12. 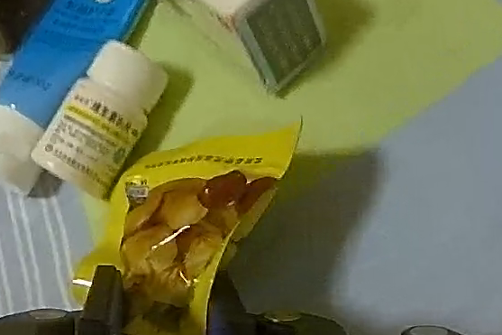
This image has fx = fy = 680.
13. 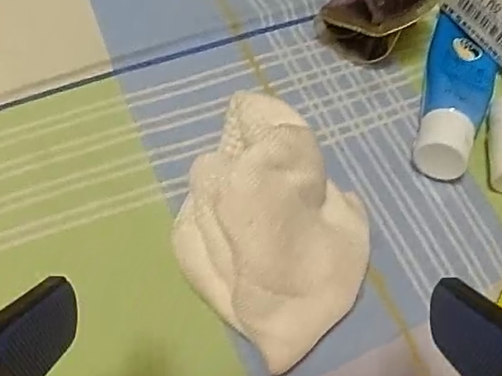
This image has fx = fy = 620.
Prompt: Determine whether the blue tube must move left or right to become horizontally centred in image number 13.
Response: left

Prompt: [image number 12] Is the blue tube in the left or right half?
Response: left

